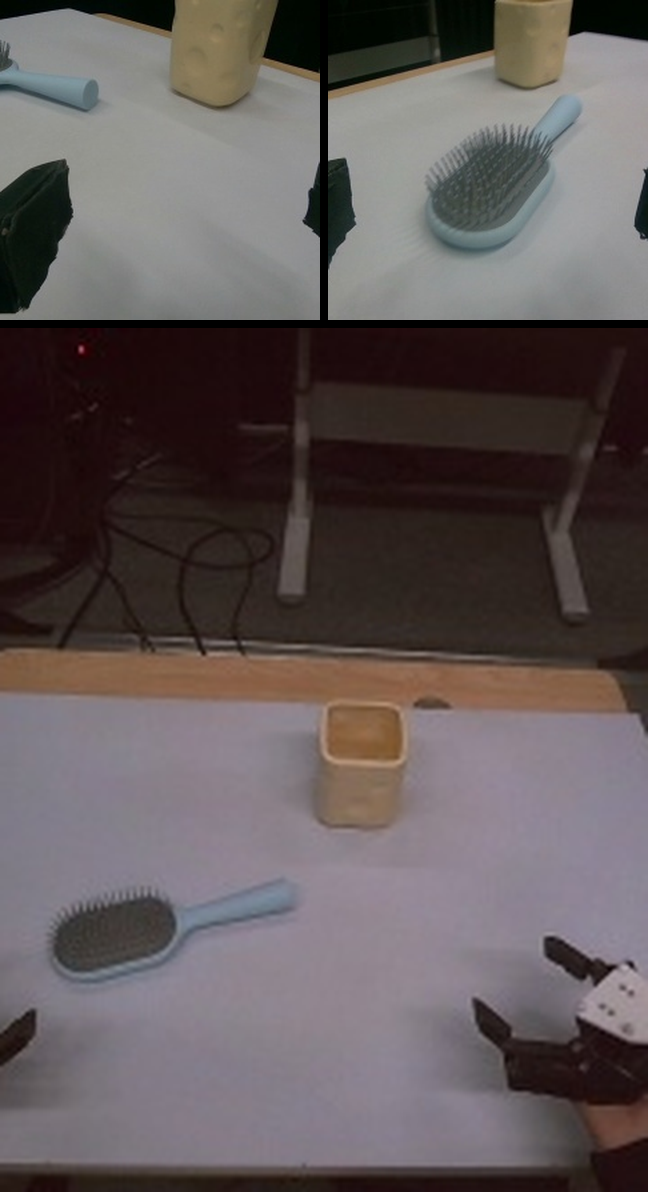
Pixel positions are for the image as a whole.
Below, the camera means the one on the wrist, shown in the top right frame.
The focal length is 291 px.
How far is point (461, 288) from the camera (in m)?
0.170
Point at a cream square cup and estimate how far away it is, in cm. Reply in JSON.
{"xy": [532, 40], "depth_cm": 37.2}
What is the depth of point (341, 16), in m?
1.634
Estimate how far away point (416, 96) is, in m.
0.417
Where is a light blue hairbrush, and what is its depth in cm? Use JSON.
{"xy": [498, 186], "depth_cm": 19.4}
